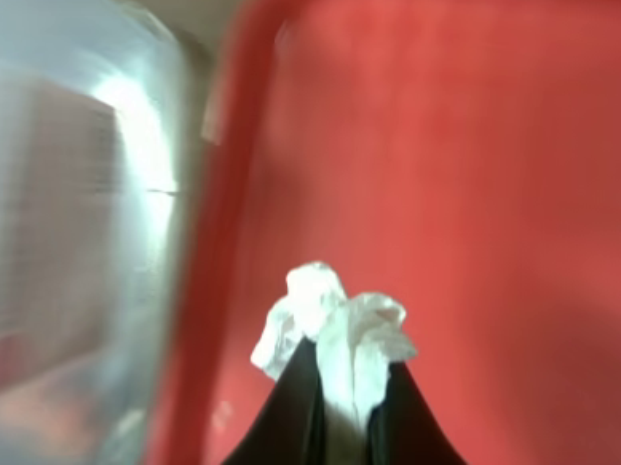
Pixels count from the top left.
Estimate the distance between the fingertips and the flat red tray seen at (559, 130). Answer in inches. Roughly is fine.
4 inches in a straight line.
Find the depth of the crumpled white tissue seen at (337, 312). Answer in inches. Roughly is fine.
I'd say 4 inches.
